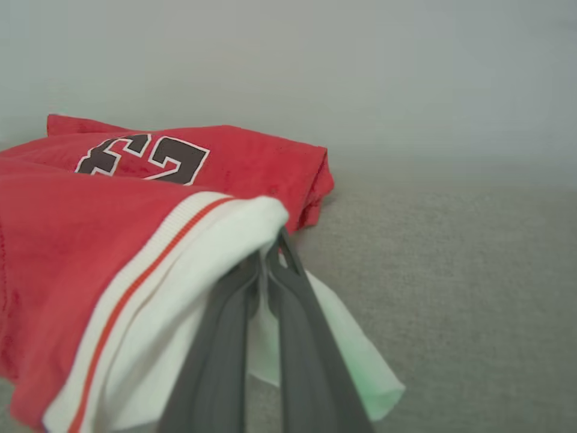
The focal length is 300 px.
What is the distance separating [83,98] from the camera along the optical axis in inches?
16.75

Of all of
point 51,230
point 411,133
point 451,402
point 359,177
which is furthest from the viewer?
point 411,133

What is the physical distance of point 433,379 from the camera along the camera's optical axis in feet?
0.527

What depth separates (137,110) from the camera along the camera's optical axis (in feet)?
1.417

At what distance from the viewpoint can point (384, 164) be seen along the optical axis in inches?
17.71

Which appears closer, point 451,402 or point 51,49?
point 451,402

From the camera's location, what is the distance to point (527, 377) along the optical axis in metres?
0.163

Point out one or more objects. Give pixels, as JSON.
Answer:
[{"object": "garment", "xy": [74, 240]}, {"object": "lettering", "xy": [183, 157]}]

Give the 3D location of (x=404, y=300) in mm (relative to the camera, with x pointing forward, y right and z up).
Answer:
(189, 72, -52)

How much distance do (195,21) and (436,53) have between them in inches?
10.74

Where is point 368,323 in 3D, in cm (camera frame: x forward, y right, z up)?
(17.9, 4.7, -6.4)

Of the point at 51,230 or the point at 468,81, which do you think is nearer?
the point at 51,230

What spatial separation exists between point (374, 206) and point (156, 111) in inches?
14.31

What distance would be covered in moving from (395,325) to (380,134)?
0.303 metres

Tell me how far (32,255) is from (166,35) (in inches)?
12.70

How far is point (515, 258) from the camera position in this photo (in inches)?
8.37

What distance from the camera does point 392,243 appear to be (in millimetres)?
218

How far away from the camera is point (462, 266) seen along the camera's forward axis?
0.207 meters
